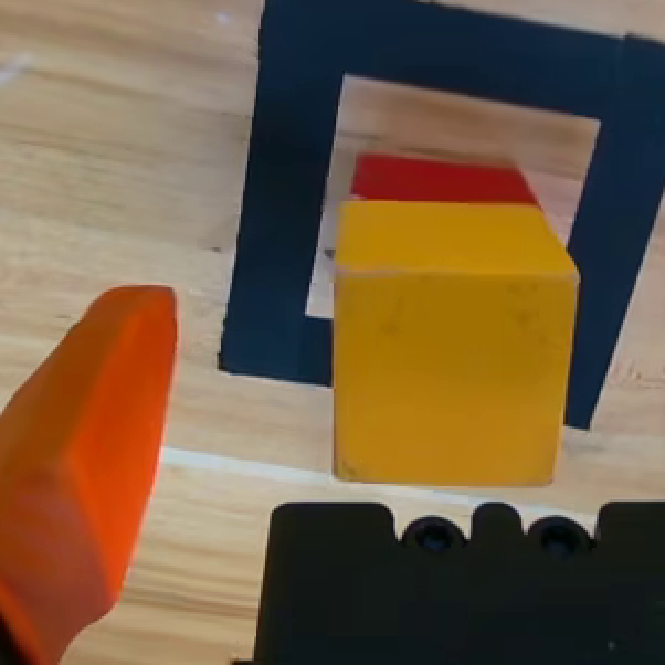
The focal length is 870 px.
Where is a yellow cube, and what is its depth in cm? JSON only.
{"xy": [454, 292], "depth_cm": 13.8}
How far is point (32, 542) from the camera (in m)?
0.091
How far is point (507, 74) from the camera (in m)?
0.204
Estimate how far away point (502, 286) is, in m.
0.137
